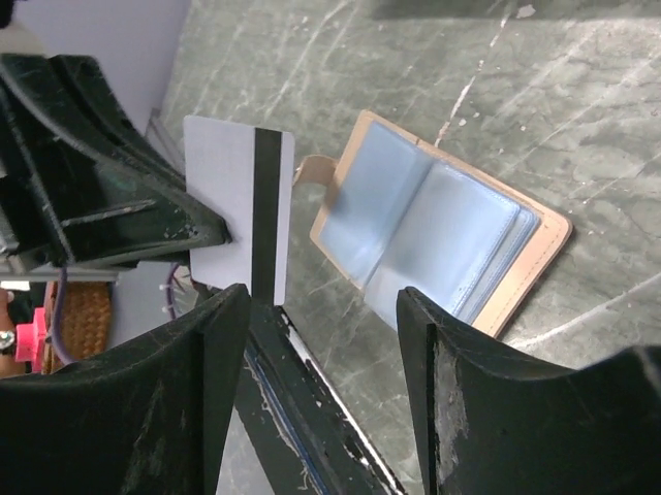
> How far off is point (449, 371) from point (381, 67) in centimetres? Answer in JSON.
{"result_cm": 24.5}
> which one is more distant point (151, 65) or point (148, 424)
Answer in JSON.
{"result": "point (151, 65)"}
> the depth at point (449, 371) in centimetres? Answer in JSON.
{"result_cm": 8.0}
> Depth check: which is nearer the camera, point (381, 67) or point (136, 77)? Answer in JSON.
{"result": "point (381, 67)"}
